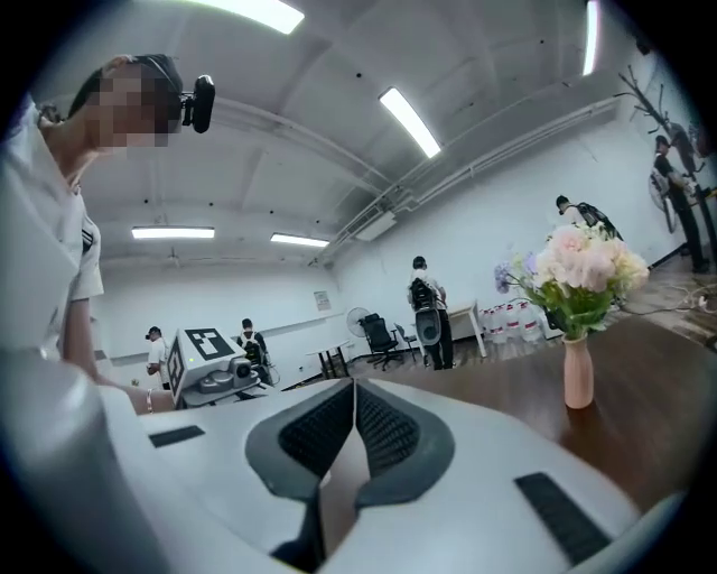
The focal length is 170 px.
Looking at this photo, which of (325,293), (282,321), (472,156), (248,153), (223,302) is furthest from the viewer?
(325,293)

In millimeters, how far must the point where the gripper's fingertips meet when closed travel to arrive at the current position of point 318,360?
4251

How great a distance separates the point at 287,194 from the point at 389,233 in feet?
7.374

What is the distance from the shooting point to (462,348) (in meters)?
2.569

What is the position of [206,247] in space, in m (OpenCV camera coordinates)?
(-3.025, -0.921, 2.644)

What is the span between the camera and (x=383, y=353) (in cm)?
395.1

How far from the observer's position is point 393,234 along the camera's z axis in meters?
3.594

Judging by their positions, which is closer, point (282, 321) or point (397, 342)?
point (397, 342)

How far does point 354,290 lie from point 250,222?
2.892 m

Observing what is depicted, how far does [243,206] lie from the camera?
2.256m

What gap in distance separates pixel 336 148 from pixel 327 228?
6.441 ft

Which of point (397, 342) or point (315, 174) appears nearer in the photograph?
point (315, 174)

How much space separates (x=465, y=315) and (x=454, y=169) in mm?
2679

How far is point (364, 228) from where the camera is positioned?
326.5 centimetres

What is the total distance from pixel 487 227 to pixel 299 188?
10.572 feet

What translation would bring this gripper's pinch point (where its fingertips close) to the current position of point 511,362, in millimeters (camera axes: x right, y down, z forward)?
(467, 156, 281)

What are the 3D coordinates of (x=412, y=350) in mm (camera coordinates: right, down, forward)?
(1066, 1125, 3176)

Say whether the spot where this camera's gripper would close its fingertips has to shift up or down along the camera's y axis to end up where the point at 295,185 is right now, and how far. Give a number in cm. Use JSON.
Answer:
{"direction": "up", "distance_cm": 180.9}

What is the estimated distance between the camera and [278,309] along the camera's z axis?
3.618 meters

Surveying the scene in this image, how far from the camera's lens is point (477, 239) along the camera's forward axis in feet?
8.141

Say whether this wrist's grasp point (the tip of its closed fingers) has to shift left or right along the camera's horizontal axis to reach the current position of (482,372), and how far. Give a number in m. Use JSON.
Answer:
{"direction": "right", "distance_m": 0.385}

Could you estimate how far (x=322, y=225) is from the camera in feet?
11.887

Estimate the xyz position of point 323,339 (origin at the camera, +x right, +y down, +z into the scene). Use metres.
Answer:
(-0.906, 1.163, 4.182)

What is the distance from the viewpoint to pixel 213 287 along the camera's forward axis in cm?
282.0

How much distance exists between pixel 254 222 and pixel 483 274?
414.5 centimetres

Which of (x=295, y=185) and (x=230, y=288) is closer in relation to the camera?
(x=295, y=185)

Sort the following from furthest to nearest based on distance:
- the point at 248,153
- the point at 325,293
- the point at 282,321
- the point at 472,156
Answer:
the point at 325,293, the point at 282,321, the point at 472,156, the point at 248,153
